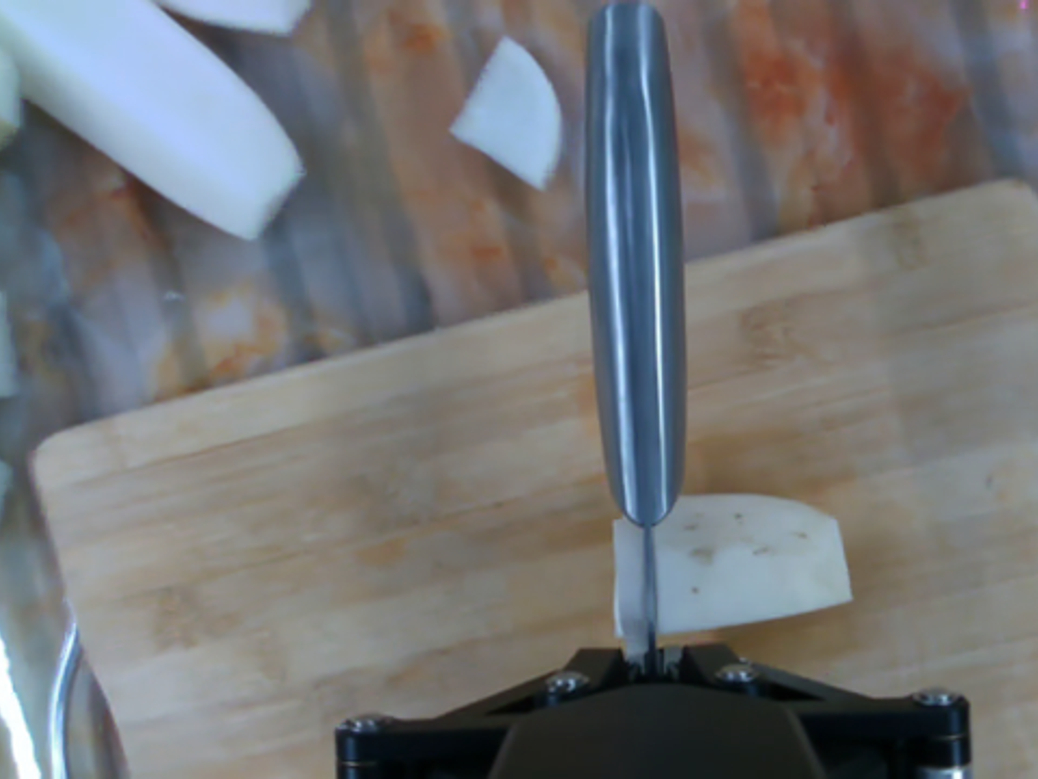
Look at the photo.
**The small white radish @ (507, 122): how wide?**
3.3 cm

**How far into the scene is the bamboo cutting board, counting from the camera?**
31.5 cm

